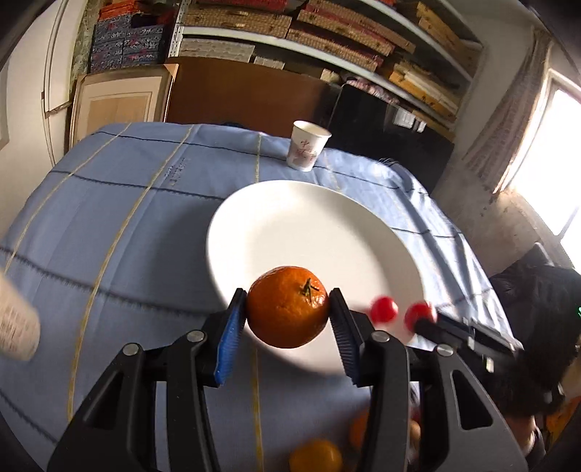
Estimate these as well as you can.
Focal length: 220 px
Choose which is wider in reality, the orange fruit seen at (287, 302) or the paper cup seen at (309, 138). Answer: The paper cup
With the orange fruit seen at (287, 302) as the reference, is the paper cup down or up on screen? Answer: Up
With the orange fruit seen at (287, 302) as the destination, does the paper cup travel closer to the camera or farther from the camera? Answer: Closer
